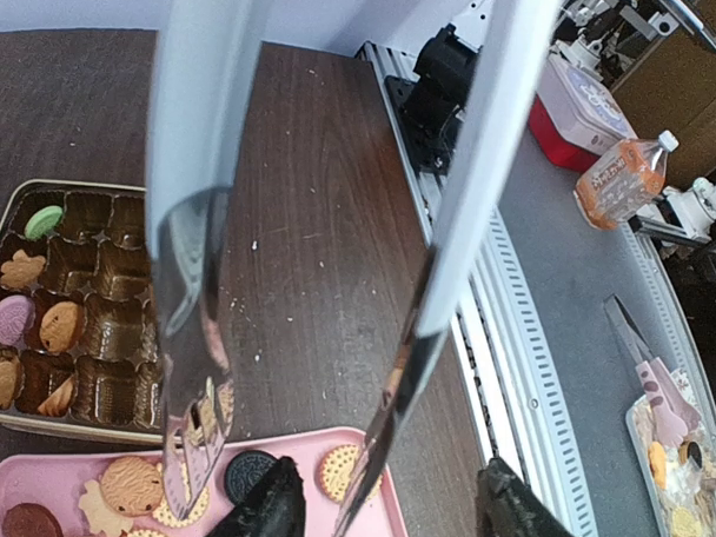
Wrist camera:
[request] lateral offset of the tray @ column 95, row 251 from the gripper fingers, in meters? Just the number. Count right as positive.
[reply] -0.217
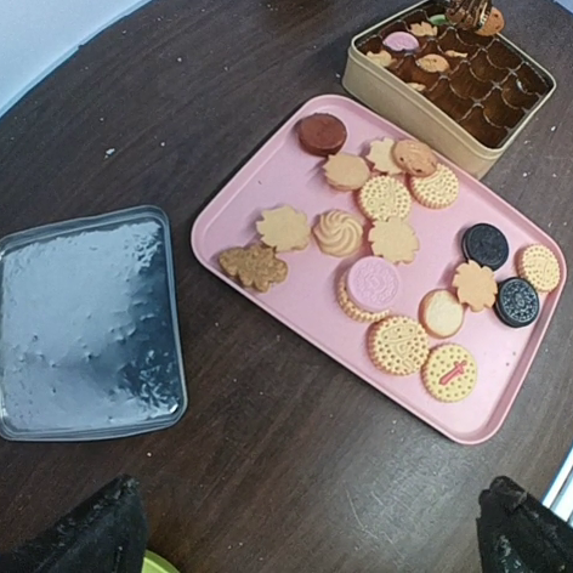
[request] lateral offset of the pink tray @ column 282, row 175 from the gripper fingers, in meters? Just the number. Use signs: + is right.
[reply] -0.027
